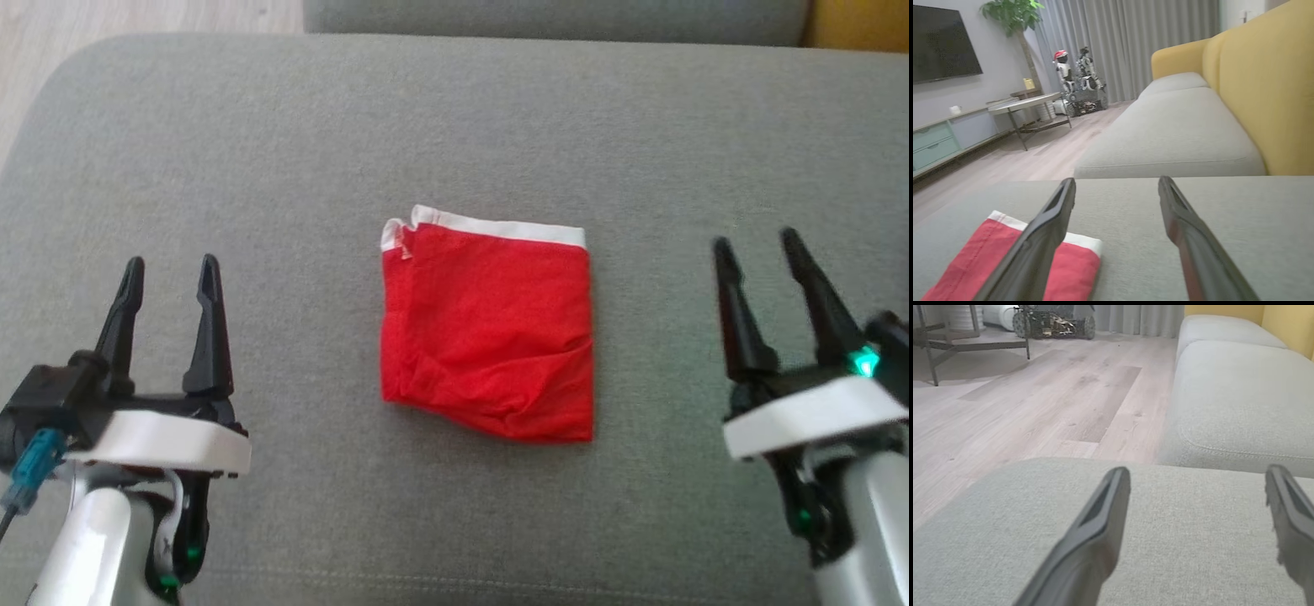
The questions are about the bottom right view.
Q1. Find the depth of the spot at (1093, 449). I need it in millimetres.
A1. 1316

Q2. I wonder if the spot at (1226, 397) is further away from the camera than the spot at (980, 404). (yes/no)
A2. no

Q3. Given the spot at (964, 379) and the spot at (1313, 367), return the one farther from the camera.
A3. spot at (964, 379)

